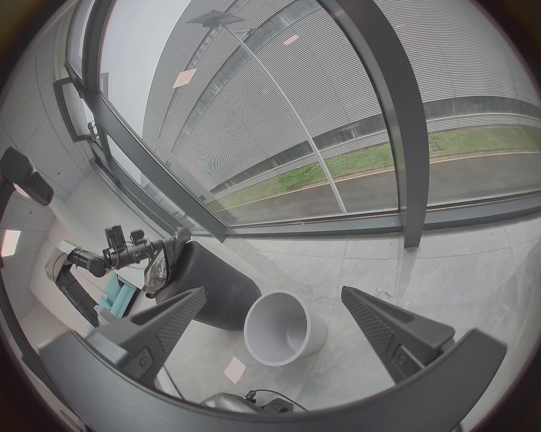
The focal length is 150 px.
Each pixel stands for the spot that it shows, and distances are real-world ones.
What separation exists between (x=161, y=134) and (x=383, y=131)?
3.779 ft

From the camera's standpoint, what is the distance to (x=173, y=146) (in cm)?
77.5

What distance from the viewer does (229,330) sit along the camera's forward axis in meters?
0.672

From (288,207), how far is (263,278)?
0.436m

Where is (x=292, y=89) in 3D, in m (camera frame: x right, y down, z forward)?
(0.065, -0.396, 0.362)

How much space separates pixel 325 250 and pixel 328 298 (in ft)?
0.777

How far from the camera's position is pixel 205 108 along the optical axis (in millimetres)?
511

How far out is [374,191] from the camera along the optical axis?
51.6 centimetres

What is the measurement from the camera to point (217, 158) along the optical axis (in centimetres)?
72.4

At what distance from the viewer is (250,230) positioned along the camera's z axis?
1.149 metres

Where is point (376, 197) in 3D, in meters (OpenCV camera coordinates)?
(0.439, -0.083, 0.532)

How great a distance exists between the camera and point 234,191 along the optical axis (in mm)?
899

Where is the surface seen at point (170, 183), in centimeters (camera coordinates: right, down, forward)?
(-83.5, -27.7, 104.5)

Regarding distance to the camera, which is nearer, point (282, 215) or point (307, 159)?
point (307, 159)

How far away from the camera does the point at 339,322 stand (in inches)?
17.38

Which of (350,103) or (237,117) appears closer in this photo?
(350,103)

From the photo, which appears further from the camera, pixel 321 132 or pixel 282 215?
pixel 282 215

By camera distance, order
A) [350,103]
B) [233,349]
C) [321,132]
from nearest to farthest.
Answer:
[350,103]
[321,132]
[233,349]

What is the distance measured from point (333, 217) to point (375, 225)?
21.6 centimetres

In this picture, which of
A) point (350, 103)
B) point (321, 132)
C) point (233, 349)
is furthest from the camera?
point (233, 349)

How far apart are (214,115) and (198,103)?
4.10 inches

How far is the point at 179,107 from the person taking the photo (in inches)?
21.31

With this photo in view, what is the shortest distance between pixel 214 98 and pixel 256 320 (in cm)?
85.4
